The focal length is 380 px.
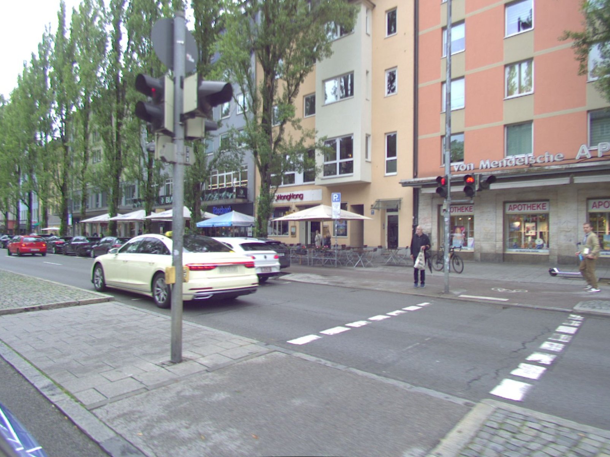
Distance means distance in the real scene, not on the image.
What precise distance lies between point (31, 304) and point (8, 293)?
189cm

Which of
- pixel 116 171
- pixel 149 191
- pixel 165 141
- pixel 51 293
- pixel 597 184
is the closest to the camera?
pixel 165 141

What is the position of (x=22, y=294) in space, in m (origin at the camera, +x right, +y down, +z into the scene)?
(-6.21, 1.42, 8.37)

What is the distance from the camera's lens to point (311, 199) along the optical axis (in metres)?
26.8

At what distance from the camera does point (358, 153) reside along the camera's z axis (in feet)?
74.8

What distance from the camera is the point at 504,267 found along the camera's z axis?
16383mm

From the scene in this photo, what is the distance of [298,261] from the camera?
11.5 metres

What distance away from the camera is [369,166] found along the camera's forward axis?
2354cm

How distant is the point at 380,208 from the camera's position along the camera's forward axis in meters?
22.2

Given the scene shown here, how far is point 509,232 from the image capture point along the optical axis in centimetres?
1928

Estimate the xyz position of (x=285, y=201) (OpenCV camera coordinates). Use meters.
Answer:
(-1.47, -1.99, 28.56)

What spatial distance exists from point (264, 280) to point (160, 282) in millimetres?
2094

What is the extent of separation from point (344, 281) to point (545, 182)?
10076 millimetres

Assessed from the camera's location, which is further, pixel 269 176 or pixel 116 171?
pixel 116 171

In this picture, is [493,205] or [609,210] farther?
[493,205]

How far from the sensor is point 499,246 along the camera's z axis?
18597mm

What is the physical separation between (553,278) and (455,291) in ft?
15.3

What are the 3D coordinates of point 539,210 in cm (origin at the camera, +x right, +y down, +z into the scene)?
(1093, -84, 1770)

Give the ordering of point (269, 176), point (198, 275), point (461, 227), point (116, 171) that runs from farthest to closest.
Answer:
point (116, 171)
point (269, 176)
point (461, 227)
point (198, 275)

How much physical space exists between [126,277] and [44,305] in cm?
163

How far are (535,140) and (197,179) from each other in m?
19.7

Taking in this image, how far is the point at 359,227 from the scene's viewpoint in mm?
25452

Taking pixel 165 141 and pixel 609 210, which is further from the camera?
pixel 609 210
